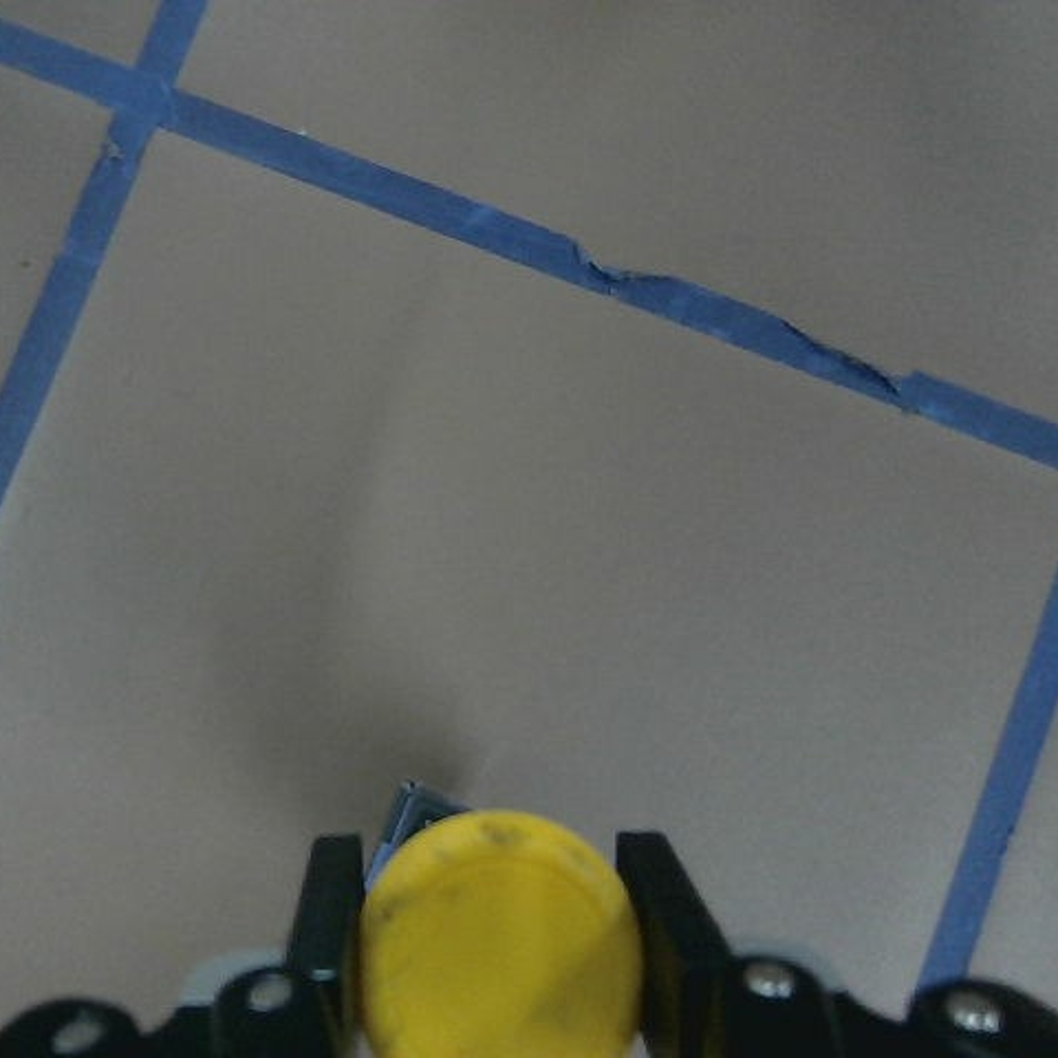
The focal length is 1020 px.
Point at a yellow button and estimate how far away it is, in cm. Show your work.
Position in the image: (499, 926)
Edges: (362, 934), (638, 934)
Size in pixels = 638 - 362 = 276 px
Real size: about 3.7 cm
Distance from the camera = focal length * real size / size in pixels = 1020 * 3.7 / 276 = 13.7 cm
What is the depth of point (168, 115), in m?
0.23
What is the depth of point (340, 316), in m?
0.23
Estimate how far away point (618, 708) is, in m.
0.23
